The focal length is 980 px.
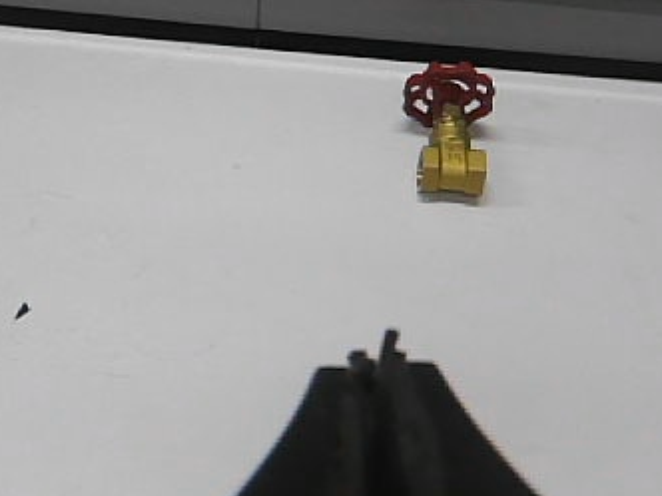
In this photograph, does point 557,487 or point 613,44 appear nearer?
point 557,487

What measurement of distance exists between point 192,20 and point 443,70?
0.17 metres

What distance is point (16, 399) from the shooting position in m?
0.41

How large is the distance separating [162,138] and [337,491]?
464mm

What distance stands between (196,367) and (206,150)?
151mm

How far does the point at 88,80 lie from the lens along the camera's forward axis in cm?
57.2

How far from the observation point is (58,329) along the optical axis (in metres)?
0.44

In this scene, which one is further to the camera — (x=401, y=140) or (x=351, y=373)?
(x=401, y=140)

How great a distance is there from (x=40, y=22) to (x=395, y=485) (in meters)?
0.56

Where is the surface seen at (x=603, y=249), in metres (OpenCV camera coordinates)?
(0.141, 0.001, 0.501)

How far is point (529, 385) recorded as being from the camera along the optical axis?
434mm

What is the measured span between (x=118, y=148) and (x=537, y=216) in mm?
228

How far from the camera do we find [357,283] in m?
0.47

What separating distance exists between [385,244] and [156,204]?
0.12 m

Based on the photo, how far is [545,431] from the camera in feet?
1.37

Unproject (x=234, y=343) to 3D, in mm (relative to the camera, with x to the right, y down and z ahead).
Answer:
(-43, 42, 439)

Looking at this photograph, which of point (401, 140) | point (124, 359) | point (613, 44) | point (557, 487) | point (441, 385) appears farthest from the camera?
point (613, 44)

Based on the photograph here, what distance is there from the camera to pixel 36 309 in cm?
44.5

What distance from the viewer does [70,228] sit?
0.48 m

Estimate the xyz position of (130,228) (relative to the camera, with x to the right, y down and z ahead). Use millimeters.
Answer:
(-99, -10, 487)

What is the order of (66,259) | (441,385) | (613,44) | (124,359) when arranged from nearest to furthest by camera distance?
(441,385) < (124,359) < (66,259) < (613,44)

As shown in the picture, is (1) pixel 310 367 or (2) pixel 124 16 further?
(2) pixel 124 16

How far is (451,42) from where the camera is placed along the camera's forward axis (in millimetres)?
608
